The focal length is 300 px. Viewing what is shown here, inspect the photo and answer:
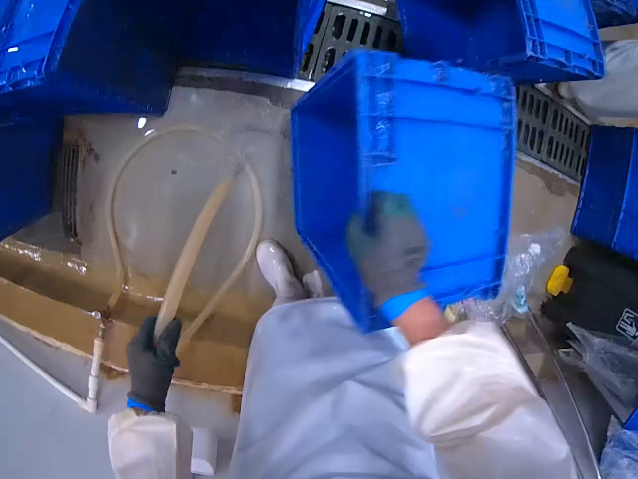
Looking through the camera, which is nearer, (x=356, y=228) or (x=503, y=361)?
(x=503, y=361)

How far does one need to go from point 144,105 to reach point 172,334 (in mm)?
812

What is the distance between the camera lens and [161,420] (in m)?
0.28

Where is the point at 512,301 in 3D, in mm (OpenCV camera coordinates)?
(746, 242, 985)

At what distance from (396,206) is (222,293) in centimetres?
75.0

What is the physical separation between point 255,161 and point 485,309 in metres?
0.99

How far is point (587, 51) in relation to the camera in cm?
33.9

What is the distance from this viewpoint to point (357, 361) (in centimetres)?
54.6

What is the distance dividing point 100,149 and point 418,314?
1.10 metres

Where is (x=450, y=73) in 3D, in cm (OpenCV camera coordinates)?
(17.5, -23.0, 34.3)

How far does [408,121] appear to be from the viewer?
0.35 m

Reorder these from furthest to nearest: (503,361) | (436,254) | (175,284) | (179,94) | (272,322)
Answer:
(179,94) > (272,322) > (436,254) > (175,284) > (503,361)

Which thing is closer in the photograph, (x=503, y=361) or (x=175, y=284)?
(x=503, y=361)

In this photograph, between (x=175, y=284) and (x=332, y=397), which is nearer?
(x=175, y=284)

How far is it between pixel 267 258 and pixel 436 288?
62.7 cm

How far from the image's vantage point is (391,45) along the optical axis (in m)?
0.86

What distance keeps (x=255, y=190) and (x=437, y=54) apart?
32.51 inches

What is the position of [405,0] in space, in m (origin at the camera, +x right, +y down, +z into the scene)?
(0.267, -0.814, 0.761)

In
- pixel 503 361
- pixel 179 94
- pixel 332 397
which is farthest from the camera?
pixel 179 94

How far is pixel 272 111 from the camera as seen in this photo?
0.87 metres

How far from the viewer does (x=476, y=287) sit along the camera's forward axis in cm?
44.8

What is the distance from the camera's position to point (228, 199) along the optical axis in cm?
94.3

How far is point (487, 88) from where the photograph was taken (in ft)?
1.19
